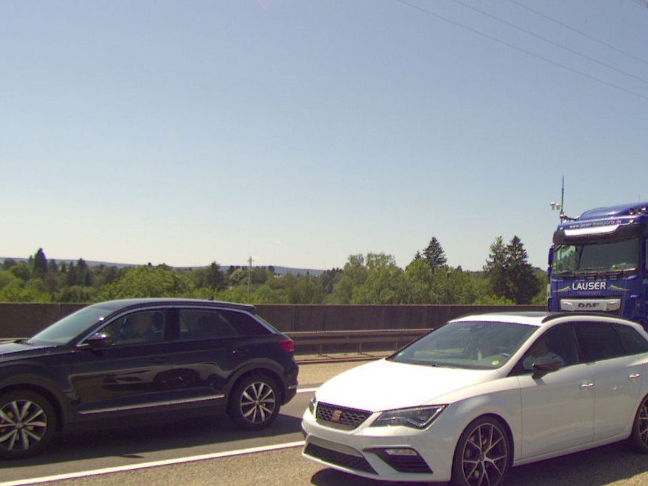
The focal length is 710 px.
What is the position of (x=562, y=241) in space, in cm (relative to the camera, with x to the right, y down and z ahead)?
(562, -3, 1632)

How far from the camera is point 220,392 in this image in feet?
26.6

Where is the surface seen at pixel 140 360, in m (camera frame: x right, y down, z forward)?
(-1.93, 1.20, 7.64)

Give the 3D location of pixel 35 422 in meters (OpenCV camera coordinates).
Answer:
(-2.79, 1.69, 7.06)

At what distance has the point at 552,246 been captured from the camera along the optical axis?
1674 cm

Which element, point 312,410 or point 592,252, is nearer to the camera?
point 312,410

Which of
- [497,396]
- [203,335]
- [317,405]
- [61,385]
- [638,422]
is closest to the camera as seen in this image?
[497,396]

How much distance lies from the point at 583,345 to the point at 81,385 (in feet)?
16.3

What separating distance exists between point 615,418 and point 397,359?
2.16 metres

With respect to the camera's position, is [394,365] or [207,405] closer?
[394,365]

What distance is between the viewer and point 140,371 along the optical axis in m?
7.65

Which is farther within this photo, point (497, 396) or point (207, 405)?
point (207, 405)

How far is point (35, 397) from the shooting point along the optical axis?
7066 millimetres

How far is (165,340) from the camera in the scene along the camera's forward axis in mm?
7710

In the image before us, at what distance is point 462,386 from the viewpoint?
5423 mm

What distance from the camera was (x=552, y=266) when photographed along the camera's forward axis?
16697 mm

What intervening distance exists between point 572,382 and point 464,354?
5.06 ft

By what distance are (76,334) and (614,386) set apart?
5395 millimetres

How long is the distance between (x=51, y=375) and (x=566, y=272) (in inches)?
477

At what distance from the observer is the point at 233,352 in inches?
327

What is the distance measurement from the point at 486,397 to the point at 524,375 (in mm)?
568

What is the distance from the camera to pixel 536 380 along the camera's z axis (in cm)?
582

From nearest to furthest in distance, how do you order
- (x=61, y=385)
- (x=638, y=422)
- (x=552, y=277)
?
(x=638, y=422) < (x=61, y=385) < (x=552, y=277)
